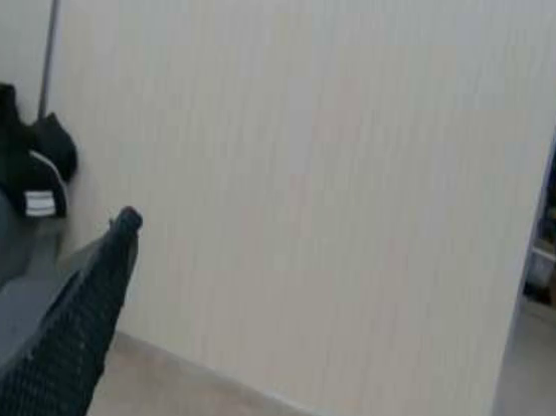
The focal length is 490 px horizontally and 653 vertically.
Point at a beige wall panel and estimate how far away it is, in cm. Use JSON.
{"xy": [313, 135], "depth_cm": 120.8}
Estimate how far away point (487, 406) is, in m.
1.20
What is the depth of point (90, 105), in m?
1.28
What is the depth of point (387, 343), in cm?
122.8
